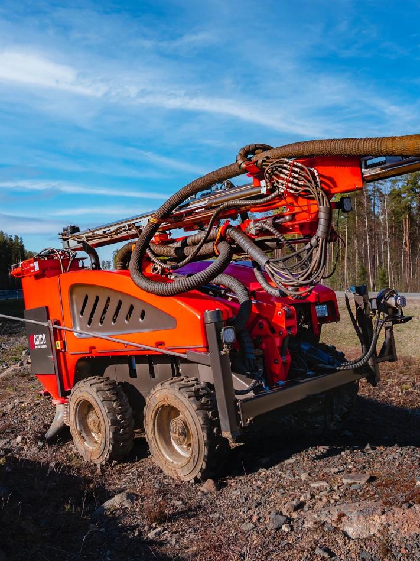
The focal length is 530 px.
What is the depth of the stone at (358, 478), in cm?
459.4
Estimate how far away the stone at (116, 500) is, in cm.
495.3
